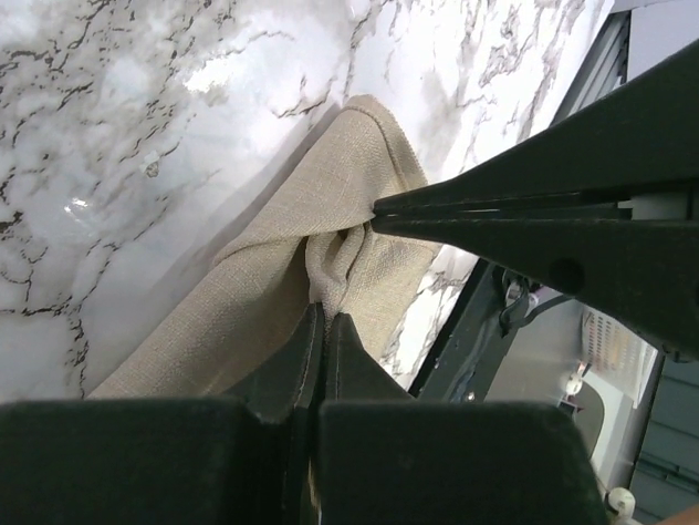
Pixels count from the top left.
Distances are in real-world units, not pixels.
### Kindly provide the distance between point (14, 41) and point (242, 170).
~0.067 m.

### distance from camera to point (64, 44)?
~0.102 m.

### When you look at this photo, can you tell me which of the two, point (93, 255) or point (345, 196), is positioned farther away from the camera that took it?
Point (345, 196).

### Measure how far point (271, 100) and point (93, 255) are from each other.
~0.077 m.

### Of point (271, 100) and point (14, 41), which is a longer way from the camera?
Point (271, 100).

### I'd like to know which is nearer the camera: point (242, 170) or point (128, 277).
Point (128, 277).

